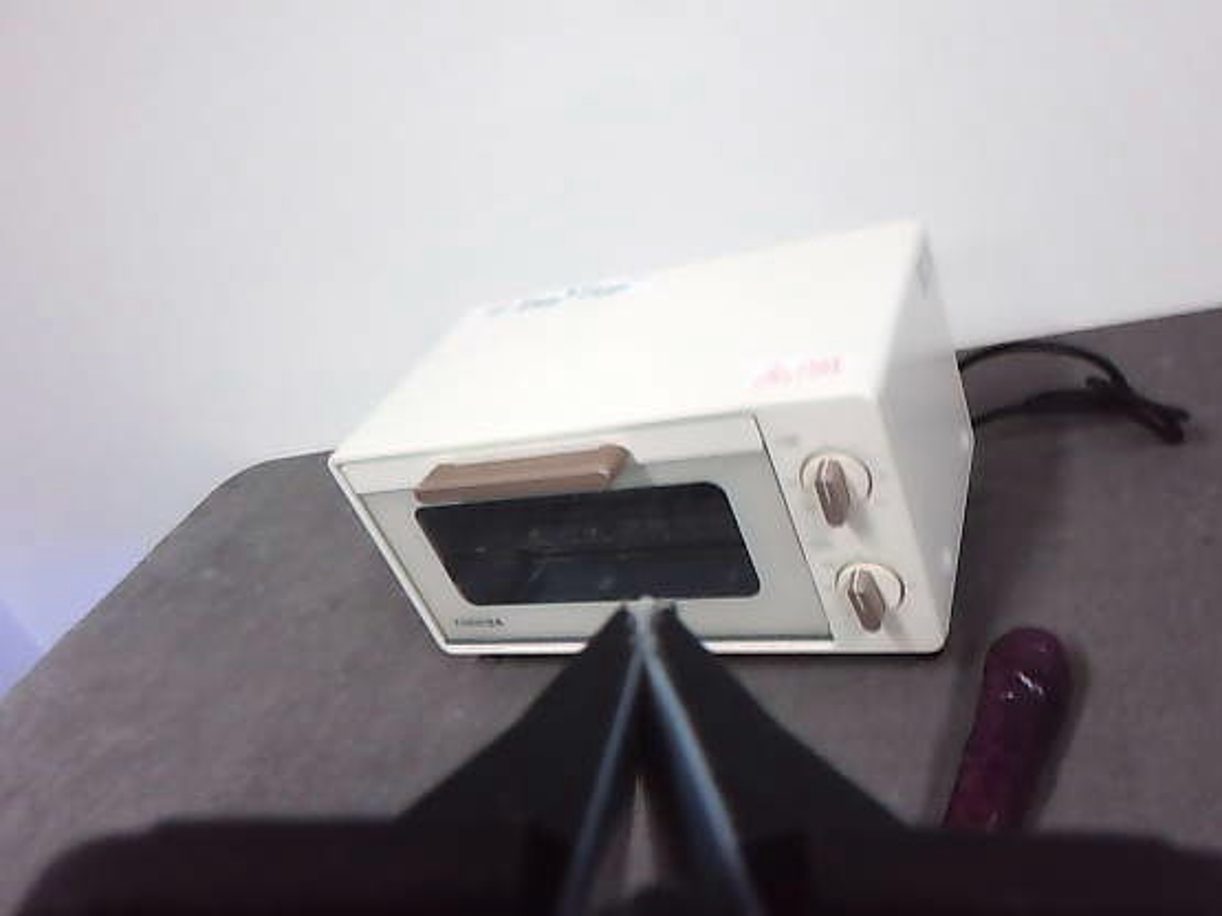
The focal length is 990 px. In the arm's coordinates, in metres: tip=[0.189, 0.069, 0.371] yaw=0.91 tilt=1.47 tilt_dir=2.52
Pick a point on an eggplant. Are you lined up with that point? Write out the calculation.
Eggplant: at (1011, 738)
Going straight down, the gripper lands: below the picture
Error right in the picture ≈ 0.092 m
Error up in the picture ≈ 0.263 m
Picture right, in the arm's axes = (cos(yaw), sin(yaw)) = (cos(0.91), sin(0.91)) = (0.614, 0.790)
Picture up, in the arm's axes = (-sin(yaw), cos(yaw)) = (-0.790, 0.614)
Move = error right × picture right + error up × picture up = 0.092 × (0.614, 0.790) + 0.263 × (-0.790, 0.614) = (-0.151, 0.234) m
Target = tip + move = (0.189, 0.069) + (-0.151, 0.234) = (0.038, 0.303) m
Distance to move = √((-0.151)² + 0.234²) = 0.278 m
Lined up (within 0.02 m)? 0.278 ≥ 0.02, so no
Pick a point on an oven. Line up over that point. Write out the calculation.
Oven: at (657, 487)
Going straight down, the gripper lands: below the picture
Error right in the picture ≈ -0.056 m
Error up in the picture ≈ 0.381 m
Picture right, in the arm's axes = (cos(yaw), sin(yaw)) = (cos(0.91), sin(0.91)) = (0.614, 0.790)
Picture up, in the arm's axes = (-sin(yaw), cos(yaw)) = (-0.790, 0.614)
Move = error right × picture right + error up × picture up = -0.056 × (0.614, 0.790) + 0.381 × (-0.790, 0.614) = (-0.335, 0.190) m
Target = tip + move = (0.189, 0.069) + (-0.335, 0.190) = (-0.146, 0.259) m
Distance to move = √((-0.335)² + 0.190²) = 0.385 m
Already lined up (within 0.02 m)? 0.385 ≥ 0.02, so no
